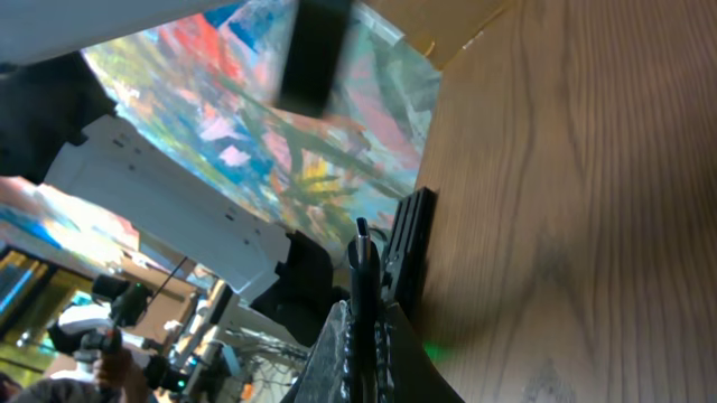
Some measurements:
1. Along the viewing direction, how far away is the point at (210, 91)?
1.120 meters.
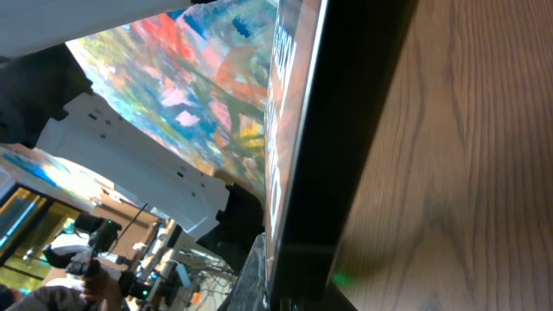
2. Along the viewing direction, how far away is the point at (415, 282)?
0.264 meters.
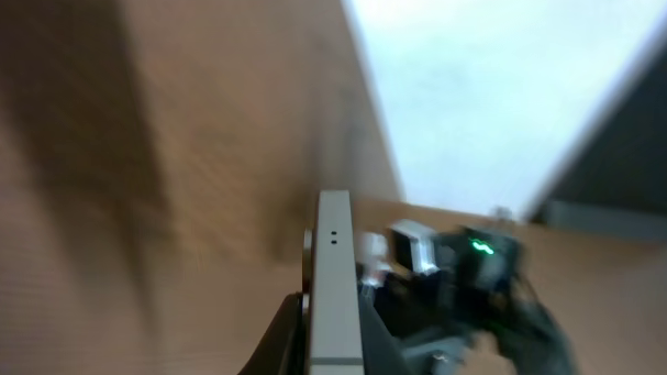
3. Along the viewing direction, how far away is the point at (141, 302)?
0.221 meters.
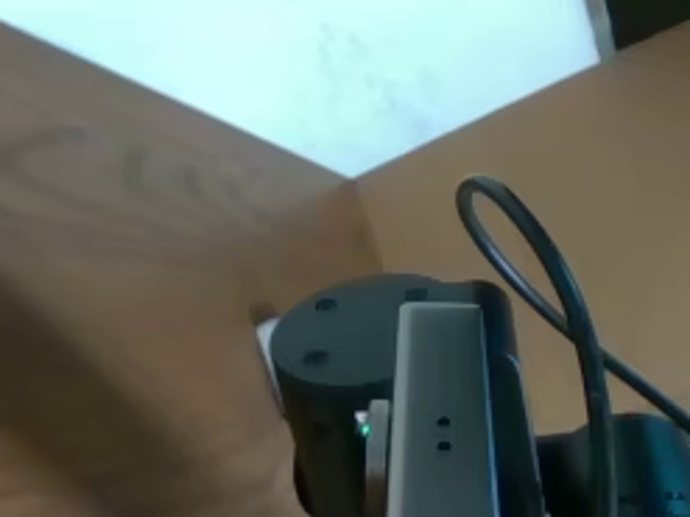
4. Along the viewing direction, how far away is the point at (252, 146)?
0.950 meters.
